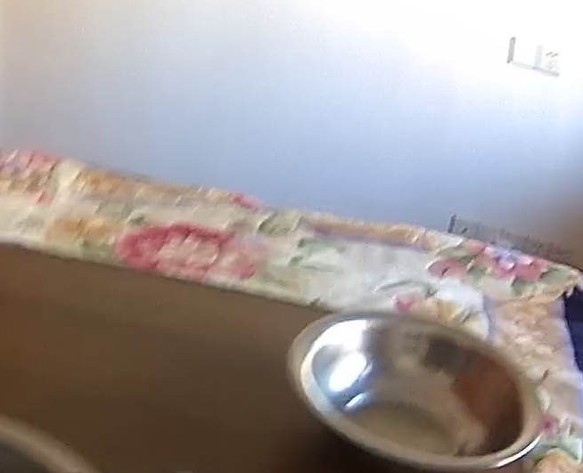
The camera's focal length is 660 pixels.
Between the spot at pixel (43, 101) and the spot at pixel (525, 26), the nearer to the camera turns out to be the spot at pixel (525, 26).
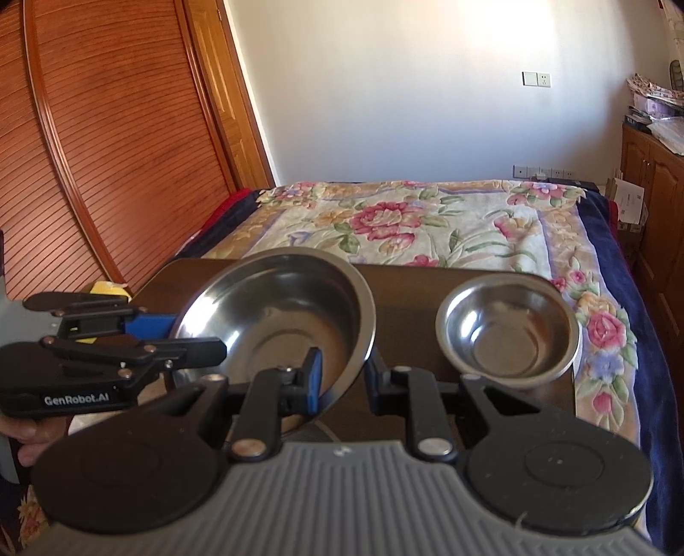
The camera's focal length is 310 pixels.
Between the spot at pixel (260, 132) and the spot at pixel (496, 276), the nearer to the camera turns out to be the spot at pixel (496, 276).
